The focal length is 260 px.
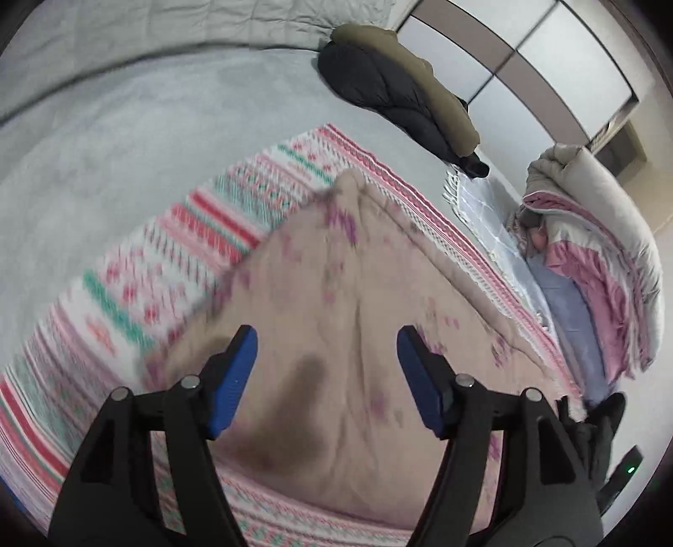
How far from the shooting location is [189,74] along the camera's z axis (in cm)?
33.1

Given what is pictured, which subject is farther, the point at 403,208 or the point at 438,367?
the point at 403,208

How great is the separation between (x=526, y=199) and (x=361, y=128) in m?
0.507

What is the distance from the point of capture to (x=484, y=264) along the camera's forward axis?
46.6 cm

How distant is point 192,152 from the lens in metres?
0.265

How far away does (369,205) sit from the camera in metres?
0.255

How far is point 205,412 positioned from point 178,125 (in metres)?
0.357

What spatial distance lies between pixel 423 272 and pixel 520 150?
6.755 feet

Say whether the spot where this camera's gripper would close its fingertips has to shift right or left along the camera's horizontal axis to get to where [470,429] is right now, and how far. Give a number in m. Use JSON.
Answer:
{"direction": "right", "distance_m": 0.039}

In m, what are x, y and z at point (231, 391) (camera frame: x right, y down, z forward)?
(-0.033, 0.043, 0.079)

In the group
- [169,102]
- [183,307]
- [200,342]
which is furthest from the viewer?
[169,102]

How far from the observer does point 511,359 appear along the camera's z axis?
271 millimetres

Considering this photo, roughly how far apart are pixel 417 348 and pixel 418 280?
153mm

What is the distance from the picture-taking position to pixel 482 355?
24.3 cm

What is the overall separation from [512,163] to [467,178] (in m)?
1.437

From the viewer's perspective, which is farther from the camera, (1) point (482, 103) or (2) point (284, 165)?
(1) point (482, 103)

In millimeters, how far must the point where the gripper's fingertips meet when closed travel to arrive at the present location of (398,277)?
115

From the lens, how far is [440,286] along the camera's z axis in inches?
9.84

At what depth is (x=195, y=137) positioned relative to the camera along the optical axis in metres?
0.278

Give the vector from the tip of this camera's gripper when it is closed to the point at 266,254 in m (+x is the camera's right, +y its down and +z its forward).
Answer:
(-0.041, -0.044, 0.049)

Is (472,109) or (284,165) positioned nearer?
(284,165)

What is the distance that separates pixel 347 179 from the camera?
0.267 meters

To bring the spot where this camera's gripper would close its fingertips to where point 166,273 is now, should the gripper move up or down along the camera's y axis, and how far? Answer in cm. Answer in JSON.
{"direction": "up", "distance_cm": 3.0}

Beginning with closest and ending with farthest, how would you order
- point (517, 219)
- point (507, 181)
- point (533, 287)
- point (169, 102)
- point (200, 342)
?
point (200, 342)
point (169, 102)
point (533, 287)
point (517, 219)
point (507, 181)

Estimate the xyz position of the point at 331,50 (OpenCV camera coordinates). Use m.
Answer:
(0.019, -0.658, 0.578)

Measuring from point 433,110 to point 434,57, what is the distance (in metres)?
1.478

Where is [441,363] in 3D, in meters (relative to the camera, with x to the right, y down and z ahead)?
(0.042, 0.035, 0.082)
